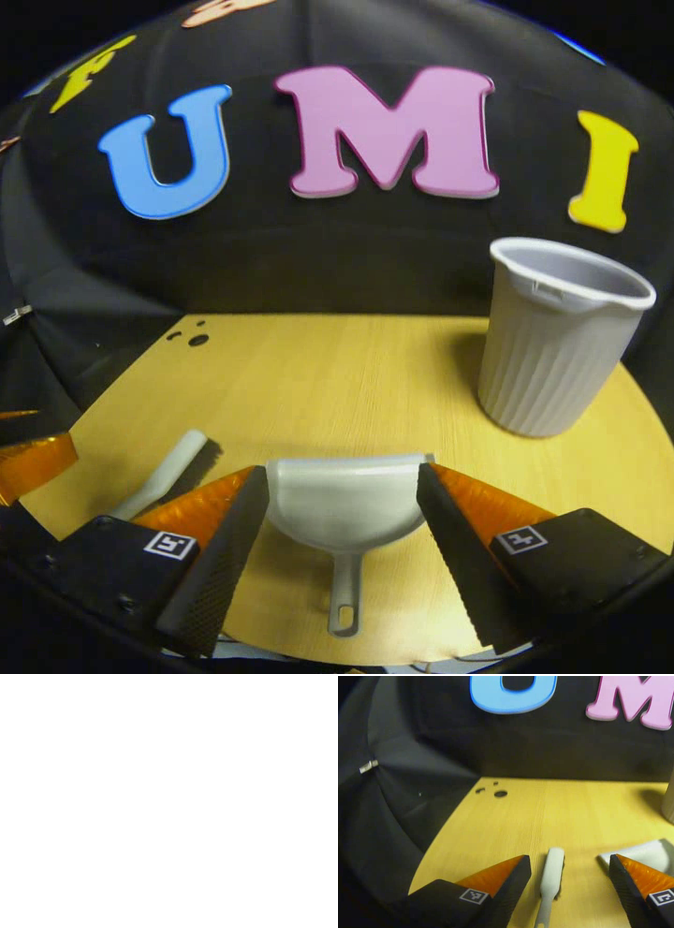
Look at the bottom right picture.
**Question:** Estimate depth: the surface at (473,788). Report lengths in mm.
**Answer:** Around 768 millimetres.

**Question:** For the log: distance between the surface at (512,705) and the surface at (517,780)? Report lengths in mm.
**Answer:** Best guess: 401 millimetres.

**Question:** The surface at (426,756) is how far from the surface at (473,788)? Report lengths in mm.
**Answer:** It comes to 281 millimetres.

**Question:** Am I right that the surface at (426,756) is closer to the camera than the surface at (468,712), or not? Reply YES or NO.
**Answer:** NO

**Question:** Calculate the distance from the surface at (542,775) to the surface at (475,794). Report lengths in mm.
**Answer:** roughly 300 millimetres

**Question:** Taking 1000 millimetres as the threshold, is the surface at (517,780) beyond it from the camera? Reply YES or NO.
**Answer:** NO

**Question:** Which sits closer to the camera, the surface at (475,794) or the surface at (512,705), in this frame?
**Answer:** That's the surface at (512,705).

